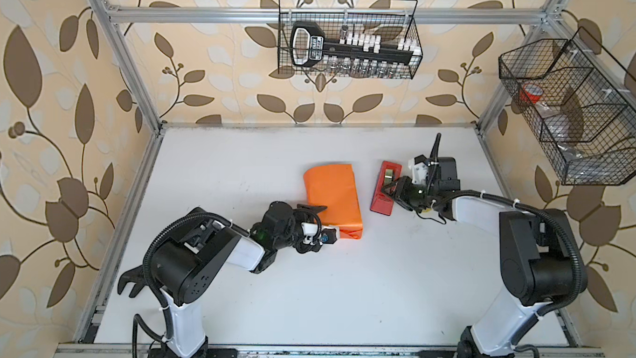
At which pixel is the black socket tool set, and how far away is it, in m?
(309, 47), 0.858 m
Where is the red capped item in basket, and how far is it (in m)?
(529, 91), 0.893 m
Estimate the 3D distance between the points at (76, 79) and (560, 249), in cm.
104.3
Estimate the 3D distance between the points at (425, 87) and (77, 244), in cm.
110.1
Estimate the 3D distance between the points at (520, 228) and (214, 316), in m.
0.700
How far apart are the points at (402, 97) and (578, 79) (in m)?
0.473
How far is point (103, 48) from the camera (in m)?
0.958
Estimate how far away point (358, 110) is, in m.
1.210
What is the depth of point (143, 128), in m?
1.208
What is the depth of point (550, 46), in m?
0.932
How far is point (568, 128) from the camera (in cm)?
80.4
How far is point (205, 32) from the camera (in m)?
0.993
